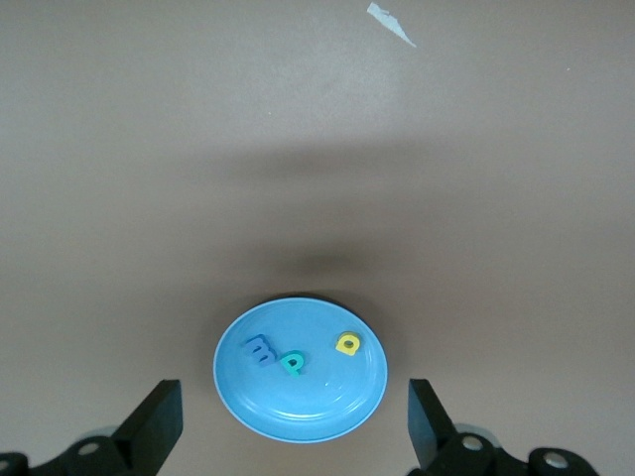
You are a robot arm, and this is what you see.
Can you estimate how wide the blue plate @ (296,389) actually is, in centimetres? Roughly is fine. 20 centimetres
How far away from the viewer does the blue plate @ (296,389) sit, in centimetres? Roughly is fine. 46 centimetres
